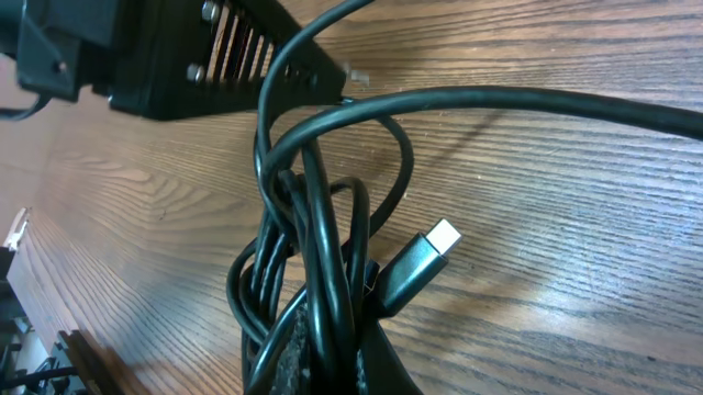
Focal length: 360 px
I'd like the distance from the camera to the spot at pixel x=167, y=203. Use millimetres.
about 372 millimetres
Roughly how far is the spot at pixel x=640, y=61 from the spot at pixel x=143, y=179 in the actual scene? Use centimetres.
about 45.8 centimetres
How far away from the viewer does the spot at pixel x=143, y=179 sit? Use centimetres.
about 42.0 centimetres
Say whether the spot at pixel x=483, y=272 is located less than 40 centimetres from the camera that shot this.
yes
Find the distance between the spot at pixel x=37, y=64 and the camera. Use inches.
about 3.8 inches
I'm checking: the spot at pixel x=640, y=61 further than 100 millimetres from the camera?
yes
